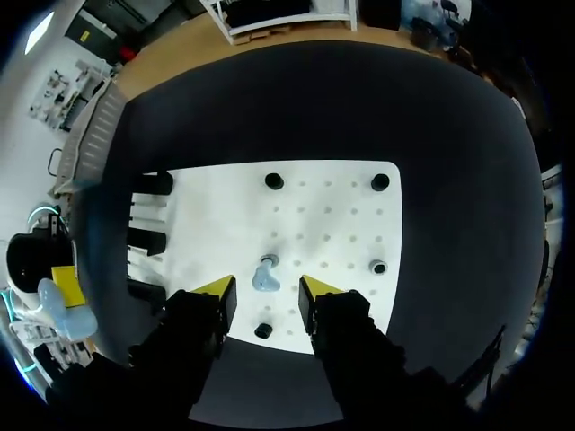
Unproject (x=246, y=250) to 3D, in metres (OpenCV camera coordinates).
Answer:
(-0.023, 0.033, 0.151)

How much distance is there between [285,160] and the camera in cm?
15.7

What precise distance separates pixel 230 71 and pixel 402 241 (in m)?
0.272

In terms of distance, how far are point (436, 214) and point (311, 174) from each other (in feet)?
0.370

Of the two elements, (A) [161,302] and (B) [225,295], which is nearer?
(B) [225,295]

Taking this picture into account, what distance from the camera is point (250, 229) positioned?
0.153 m

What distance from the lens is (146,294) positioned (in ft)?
0.504

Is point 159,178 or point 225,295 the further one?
point 159,178

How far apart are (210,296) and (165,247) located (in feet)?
0.422

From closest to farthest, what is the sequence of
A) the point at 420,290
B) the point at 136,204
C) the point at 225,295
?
the point at 225,295, the point at 420,290, the point at 136,204

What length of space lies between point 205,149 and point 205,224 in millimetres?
79

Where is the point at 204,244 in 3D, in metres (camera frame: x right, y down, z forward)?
(-0.064, 0.032, 0.163)

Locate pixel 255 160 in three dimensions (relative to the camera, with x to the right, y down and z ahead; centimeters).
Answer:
(-1.7, -4.4, 16.5)

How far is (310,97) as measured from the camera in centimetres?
15.9

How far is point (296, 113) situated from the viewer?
16.1 cm

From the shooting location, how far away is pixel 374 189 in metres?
0.128

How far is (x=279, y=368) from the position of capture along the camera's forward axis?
131 millimetres

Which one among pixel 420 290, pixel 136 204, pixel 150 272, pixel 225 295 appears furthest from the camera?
pixel 136 204

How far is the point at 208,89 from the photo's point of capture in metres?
0.202

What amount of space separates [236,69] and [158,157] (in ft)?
0.504

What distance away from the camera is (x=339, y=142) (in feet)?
0.480

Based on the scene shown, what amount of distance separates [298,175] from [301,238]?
49 millimetres
